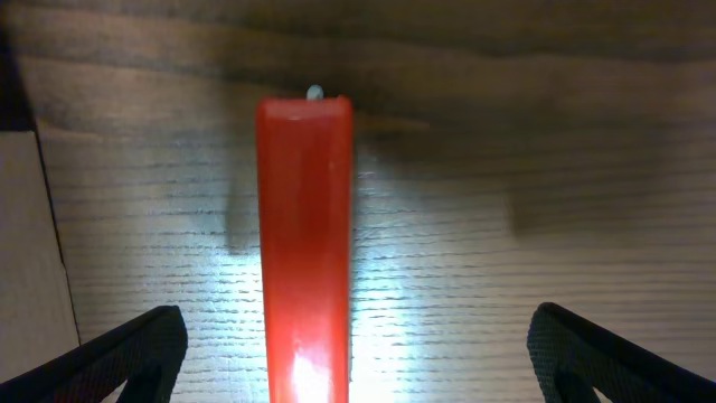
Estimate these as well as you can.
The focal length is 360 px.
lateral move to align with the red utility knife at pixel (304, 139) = left by 1 cm
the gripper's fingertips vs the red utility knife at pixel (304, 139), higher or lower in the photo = lower
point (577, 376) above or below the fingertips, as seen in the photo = below
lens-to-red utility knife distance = 8 cm
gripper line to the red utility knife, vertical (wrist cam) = up by 5 cm
